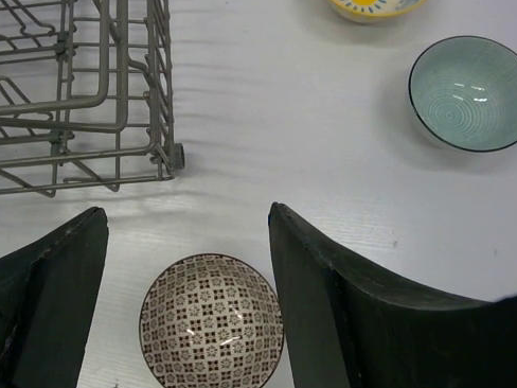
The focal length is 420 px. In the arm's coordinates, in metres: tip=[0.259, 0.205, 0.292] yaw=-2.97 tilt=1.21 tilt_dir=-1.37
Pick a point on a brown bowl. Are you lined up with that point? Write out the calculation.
Brown bowl: pixel (211, 328)
Going straight down, the gripper lands at: (222, 268)
Offset right in the picture ≈ -0.013 m
Offset up in the picture ≈ -0.050 m
Picture right, in the arm's axes = (cos(yaw), sin(yaw)) = (cos(-2.97), sin(-2.97)) = (-0.985, -0.171)
Picture up, in the arm's axes = (-sin(yaw), cos(yaw)) = (0.171, -0.985)
Move = offset right · picture right + offset up · picture up = -0.013 · (-0.985, -0.171) + (-0.050) · (0.171, -0.985) = (0.004, 0.051) m
Goal = tip + move = (0.259, 0.205) + (0.004, 0.051) = (0.263, 0.256) m
Distance to move = √(0.004² + 0.051²) = 0.051 m
Lined up (within 0.02 m)? 0.051 ≥ 0.02, so no
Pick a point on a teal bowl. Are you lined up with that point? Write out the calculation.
Teal bowl: pixel (474, 92)
Going straight down, the gripper lands at: (222, 268)
Offset right in the picture ≈ 0.248 m
Offset up in the picture ≈ 0.161 m
Picture right, in the arm's axes = (cos(yaw), sin(yaw)) = (cos(-2.97), sin(-2.97)) = (-0.985, -0.171)
Picture up, in the arm's axes = (-sin(yaw), cos(yaw)) = (0.171, -0.985)
Move = offset right · picture right + offset up · picture up = 0.248 · (-0.985, -0.171) + 0.161 · (0.171, -0.985) = (-0.217, -0.201) m
Goal = tip + move = (0.259, 0.205) + (-0.217, -0.201) = (0.042, 0.004) m
Distance to move = √((-0.217)² + (-0.201)²) = 0.296 m
Lined up (within 0.02 m)? 0.296 ≥ 0.02, so no
